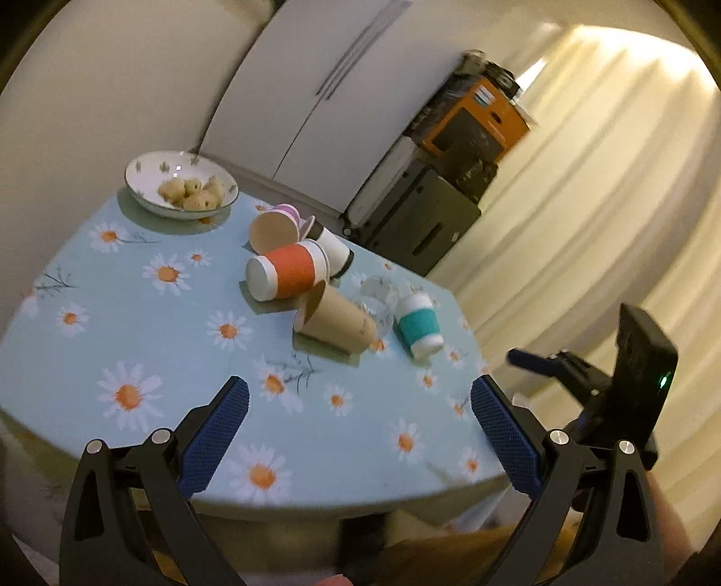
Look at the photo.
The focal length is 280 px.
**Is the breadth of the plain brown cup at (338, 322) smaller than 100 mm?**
yes

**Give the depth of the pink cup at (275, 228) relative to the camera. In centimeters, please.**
37.7 cm

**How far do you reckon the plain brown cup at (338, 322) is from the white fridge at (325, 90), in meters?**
1.451 m

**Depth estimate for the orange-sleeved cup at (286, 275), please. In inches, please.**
12.7 in

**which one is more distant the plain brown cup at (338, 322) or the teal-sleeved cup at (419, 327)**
the teal-sleeved cup

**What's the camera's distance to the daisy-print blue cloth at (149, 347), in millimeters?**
205 mm

